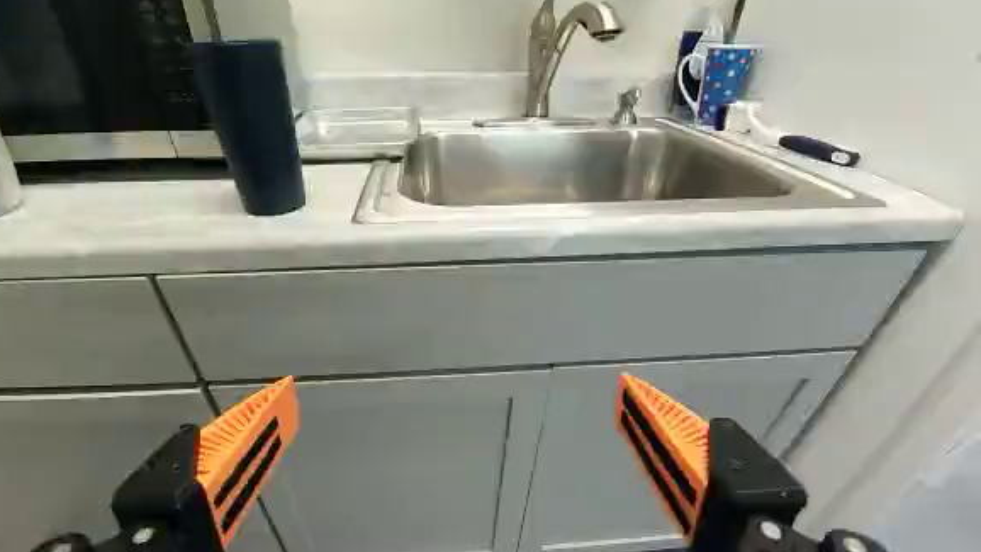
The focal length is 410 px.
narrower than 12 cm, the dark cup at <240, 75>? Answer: Yes
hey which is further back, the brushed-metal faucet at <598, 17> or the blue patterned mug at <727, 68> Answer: The blue patterned mug
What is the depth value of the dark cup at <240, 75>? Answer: 37.7 cm
